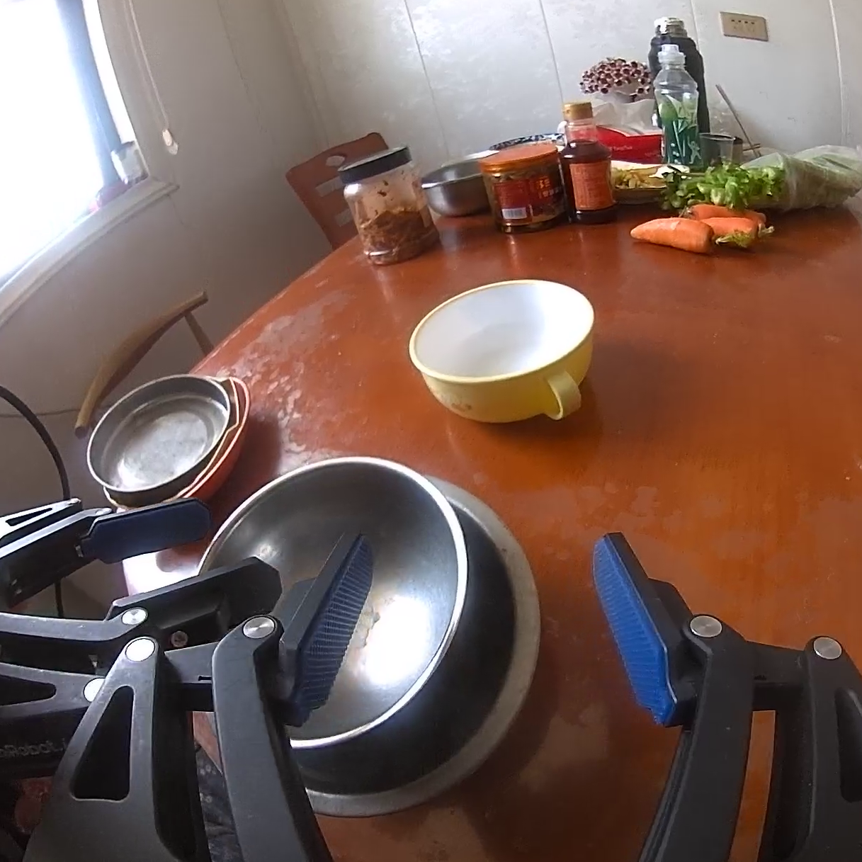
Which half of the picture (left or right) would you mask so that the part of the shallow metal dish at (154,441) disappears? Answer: left
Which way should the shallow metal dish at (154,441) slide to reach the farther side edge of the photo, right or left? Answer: right
